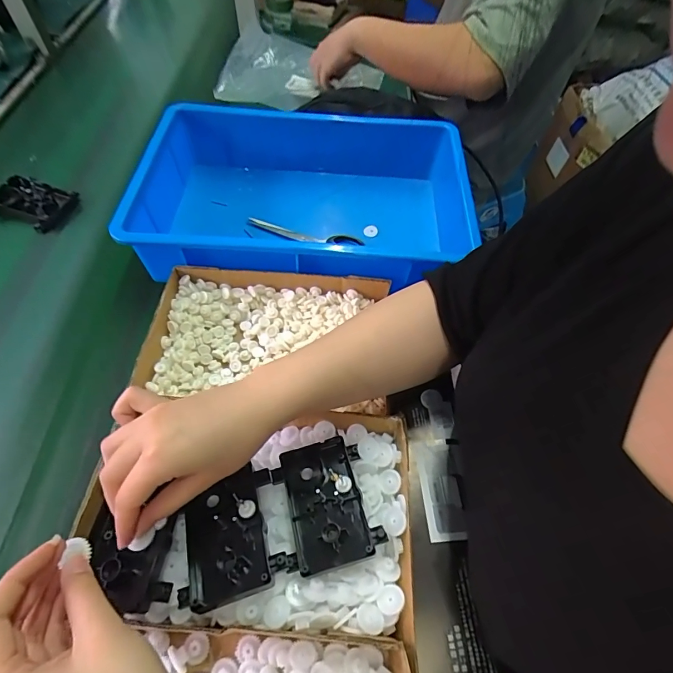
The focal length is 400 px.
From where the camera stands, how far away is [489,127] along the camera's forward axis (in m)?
0.756

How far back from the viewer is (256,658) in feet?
1.020

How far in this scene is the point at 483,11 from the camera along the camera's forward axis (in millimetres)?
514

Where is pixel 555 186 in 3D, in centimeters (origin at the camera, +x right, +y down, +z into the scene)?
(70.4, -48.4, 129.7)

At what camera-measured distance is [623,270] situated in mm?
213

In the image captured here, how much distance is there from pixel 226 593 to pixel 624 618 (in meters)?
0.322

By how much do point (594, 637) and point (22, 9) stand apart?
113.4 centimetres

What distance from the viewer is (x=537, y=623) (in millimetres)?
343

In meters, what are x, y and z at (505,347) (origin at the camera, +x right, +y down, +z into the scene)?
(0.116, 0.007, 0.277)

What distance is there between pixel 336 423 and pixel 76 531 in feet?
0.734

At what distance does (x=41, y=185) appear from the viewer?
0.565 meters

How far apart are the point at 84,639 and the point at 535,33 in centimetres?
74.9

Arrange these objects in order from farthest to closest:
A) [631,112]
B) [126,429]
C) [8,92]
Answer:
1. [631,112]
2. [8,92]
3. [126,429]

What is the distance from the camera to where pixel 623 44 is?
4.920ft

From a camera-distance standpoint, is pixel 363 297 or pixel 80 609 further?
pixel 363 297

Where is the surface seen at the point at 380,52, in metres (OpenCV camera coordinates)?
(0.072, -0.460, 0.652)

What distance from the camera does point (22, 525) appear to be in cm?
37.9

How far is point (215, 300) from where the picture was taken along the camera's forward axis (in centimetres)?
47.6

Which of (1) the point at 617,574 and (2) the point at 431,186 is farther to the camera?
(2) the point at 431,186

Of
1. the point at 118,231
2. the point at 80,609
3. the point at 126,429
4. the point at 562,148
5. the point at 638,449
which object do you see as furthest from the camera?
the point at 562,148

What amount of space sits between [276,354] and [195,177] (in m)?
0.318

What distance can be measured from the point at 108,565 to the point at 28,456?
0.210 m
